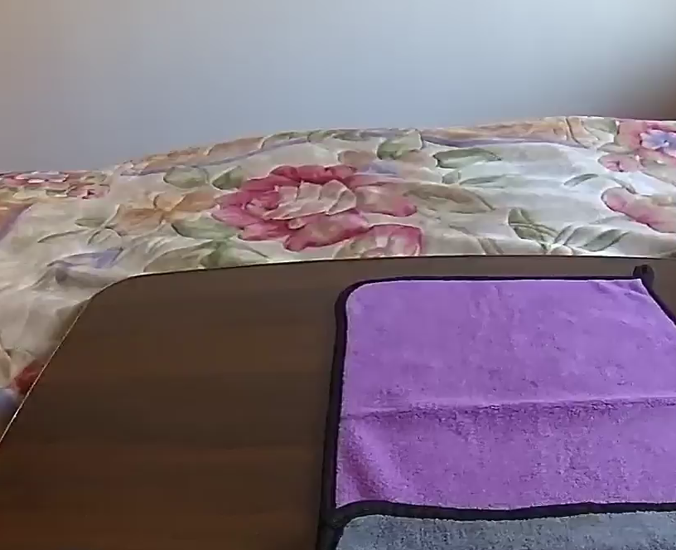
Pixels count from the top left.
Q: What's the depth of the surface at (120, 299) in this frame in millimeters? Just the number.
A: 568
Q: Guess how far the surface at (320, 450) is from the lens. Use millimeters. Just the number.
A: 361
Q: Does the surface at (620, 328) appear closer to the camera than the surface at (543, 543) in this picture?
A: No.
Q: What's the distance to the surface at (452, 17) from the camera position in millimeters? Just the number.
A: 1632
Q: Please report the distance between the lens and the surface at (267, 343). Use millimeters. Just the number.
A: 476
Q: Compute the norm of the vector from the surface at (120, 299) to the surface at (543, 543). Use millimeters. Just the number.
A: 445
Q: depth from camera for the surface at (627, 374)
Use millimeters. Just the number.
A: 403
